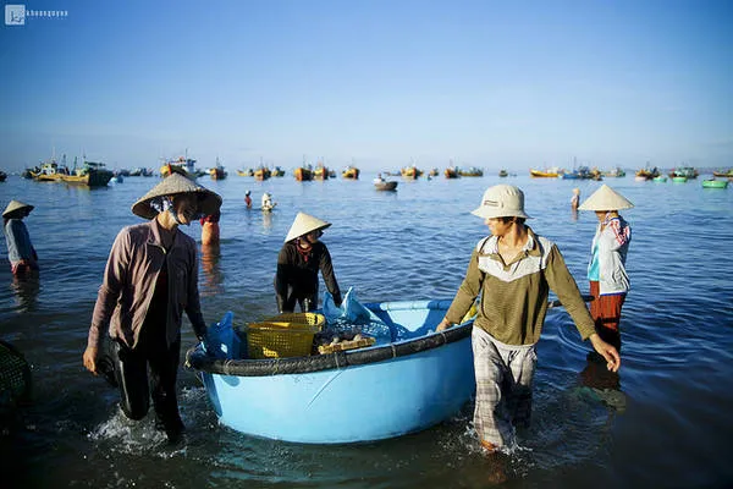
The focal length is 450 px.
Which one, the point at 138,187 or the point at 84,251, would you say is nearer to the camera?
the point at 84,251

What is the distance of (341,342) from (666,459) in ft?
9.43

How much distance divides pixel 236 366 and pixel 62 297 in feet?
24.0

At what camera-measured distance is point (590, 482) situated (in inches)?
136

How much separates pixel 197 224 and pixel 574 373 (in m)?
21.0

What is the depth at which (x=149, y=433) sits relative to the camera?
13.5ft

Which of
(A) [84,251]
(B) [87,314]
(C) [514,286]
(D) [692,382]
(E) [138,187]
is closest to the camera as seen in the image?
(C) [514,286]

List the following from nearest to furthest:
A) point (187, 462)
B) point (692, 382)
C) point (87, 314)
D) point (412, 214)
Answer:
1. point (187, 462)
2. point (692, 382)
3. point (87, 314)
4. point (412, 214)

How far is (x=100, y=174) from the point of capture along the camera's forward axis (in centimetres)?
5891

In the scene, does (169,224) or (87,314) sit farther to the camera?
(87,314)

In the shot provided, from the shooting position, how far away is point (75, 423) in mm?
4438

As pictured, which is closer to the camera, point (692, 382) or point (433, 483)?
point (433, 483)

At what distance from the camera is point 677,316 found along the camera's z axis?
24.0ft

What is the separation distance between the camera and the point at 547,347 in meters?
6.08

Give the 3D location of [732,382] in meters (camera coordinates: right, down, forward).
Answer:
(4.05, 1.52, 4.94)

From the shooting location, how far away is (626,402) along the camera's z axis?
459cm

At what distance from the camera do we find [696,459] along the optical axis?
12.1 feet

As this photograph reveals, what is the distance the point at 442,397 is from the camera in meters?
3.89

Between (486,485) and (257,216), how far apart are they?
24.2m

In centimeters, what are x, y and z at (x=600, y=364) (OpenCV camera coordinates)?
(288, 148, 549)

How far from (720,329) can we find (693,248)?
965cm

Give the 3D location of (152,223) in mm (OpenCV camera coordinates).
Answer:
(-1577, -157, 3285)

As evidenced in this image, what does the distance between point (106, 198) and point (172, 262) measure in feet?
144
